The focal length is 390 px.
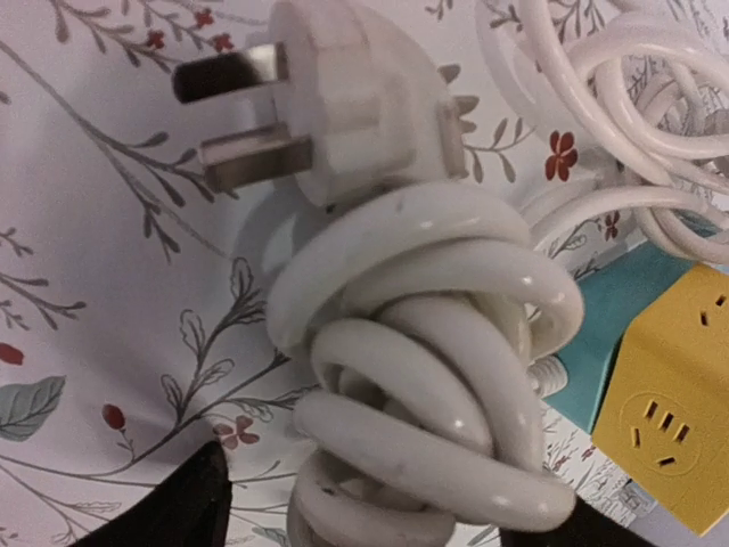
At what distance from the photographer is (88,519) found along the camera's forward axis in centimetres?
8.4

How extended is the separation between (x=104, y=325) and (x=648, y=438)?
0.494 feet

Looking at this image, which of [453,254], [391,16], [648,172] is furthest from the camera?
[648,172]

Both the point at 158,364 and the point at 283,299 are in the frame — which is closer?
the point at 283,299

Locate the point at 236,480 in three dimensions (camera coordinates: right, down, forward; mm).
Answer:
(-37, 63, 99)

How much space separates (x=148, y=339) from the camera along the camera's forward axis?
0.08 metres

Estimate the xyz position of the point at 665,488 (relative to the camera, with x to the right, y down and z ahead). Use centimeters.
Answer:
(9.6, 7.0, 8.3)

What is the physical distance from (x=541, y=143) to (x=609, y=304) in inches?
2.24

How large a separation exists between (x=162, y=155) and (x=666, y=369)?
13.1 centimetres

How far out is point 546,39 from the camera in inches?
2.71

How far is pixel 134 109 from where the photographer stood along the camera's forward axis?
6.2cm

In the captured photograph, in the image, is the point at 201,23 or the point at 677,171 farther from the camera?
the point at 677,171

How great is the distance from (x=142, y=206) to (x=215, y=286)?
2.3 cm

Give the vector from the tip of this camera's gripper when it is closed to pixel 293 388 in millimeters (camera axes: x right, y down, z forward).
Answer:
(-18, -22, 4)

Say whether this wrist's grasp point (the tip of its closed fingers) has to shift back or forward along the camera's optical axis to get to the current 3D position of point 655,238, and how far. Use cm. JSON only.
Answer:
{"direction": "forward", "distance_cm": 1.8}

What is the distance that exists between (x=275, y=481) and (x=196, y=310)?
62mm

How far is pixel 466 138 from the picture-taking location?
0.09 m

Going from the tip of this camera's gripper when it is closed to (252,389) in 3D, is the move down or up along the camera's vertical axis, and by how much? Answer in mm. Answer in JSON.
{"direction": "up", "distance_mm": 22}

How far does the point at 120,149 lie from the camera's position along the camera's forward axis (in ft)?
0.21

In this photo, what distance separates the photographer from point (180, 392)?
0.08 meters

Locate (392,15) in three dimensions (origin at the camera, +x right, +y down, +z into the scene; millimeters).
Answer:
(7, -56, 74)

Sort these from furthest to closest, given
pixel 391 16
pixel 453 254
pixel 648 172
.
pixel 648 172 > pixel 391 16 > pixel 453 254

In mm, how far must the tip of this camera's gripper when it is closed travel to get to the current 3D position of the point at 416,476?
53

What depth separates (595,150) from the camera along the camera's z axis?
113mm

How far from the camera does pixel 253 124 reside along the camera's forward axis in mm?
72
